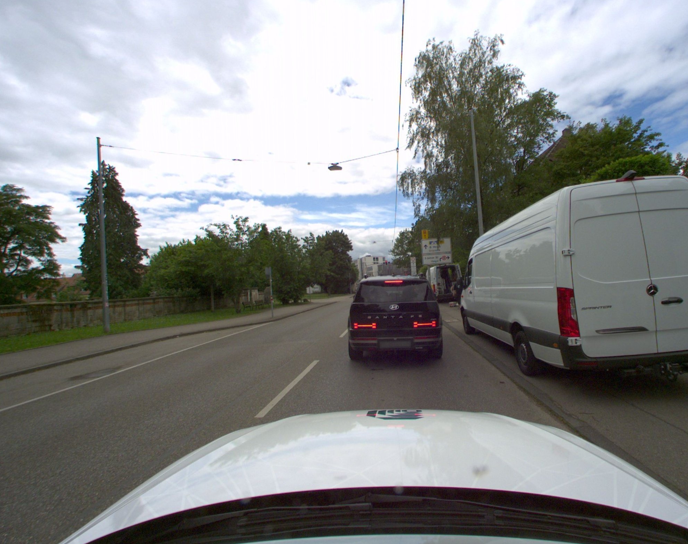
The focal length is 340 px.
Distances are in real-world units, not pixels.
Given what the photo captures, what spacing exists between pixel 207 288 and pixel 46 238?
28038mm

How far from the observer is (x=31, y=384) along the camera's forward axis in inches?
306

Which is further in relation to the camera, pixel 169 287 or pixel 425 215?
pixel 169 287

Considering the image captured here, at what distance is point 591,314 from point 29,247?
6177 centimetres

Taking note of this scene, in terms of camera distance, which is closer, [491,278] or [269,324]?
[491,278]

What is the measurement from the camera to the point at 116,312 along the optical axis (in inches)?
826

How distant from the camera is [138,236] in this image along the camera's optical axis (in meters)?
52.2

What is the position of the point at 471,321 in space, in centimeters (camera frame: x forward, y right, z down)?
(861, 344, 131)

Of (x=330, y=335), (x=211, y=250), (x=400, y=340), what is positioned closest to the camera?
(x=400, y=340)

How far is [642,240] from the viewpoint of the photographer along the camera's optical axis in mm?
3502

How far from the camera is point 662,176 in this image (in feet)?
11.7

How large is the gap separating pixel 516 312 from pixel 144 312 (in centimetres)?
2390

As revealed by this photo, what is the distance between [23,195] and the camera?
43.7 metres

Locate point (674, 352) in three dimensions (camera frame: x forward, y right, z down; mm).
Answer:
(3311, 3739, 899)

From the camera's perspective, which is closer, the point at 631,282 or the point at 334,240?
the point at 631,282

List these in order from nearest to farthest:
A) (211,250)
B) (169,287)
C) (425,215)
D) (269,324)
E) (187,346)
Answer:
1. (187,346)
2. (269,324)
3. (425,215)
4. (211,250)
5. (169,287)

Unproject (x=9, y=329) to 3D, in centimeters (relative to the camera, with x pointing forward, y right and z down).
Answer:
(1539, -1309, 228)

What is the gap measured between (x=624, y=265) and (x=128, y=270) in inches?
2343

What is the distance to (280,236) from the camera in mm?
32530

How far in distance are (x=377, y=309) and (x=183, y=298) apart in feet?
83.2

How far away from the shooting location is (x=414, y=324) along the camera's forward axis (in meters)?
6.01

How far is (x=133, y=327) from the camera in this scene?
17837 millimetres

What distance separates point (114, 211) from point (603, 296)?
57.0 meters
